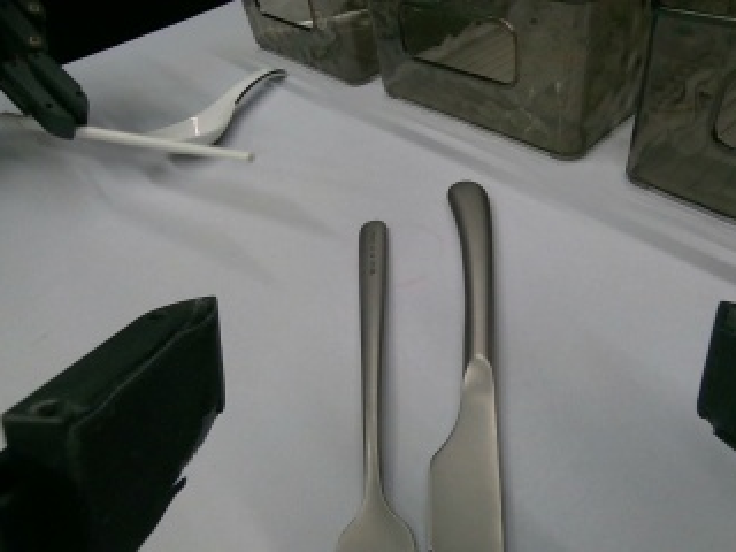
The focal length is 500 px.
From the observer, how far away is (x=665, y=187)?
209 millimetres

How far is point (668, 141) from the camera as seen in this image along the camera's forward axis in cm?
19.9

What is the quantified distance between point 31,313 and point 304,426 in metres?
0.17

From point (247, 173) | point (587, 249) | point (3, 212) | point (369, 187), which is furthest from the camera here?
point (3, 212)

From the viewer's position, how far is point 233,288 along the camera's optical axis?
9.21 inches

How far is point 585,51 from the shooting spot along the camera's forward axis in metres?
0.21

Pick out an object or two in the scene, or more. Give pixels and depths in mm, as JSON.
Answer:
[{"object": "fork", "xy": [376, 346], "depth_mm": 190}]

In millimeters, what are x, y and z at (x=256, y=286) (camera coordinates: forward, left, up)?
(232, 50, -5)

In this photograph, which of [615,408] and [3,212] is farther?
[3,212]

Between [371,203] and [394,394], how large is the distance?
111mm

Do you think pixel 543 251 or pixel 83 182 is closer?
pixel 543 251

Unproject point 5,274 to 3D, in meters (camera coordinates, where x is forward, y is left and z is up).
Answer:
(0.283, 0.194, 0.001)

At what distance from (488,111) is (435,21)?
0.06m

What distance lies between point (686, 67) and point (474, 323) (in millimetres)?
127

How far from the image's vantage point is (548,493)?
0.14m

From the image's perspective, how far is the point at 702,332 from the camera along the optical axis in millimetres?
163

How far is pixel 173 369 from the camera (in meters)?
0.07

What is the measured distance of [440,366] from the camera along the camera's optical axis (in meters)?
0.18
